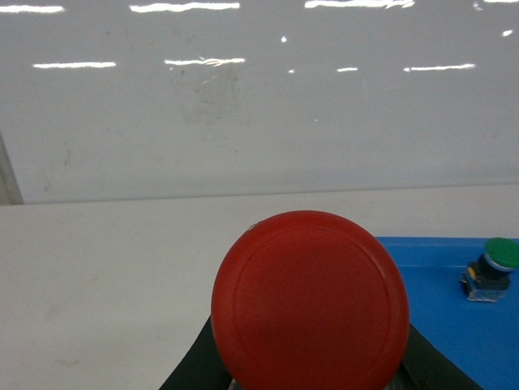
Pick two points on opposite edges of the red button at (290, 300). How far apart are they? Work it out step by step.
True size: about 3.8 cm
Opposite edges: (212, 300), (408, 300)
Size in pixels = 408 - 212 = 196 px
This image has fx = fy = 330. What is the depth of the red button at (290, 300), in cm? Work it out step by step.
Depth = focal length * true size / size in pixels = 330 * 3.8 / 196 = 6.4 cm
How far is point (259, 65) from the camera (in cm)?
46.1
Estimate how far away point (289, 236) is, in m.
0.067
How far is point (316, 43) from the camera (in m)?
0.453
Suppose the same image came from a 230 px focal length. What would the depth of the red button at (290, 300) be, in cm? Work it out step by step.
Depth = focal length * true size / size in pixels = 230 * 3.8 / 196 = 4.5 cm
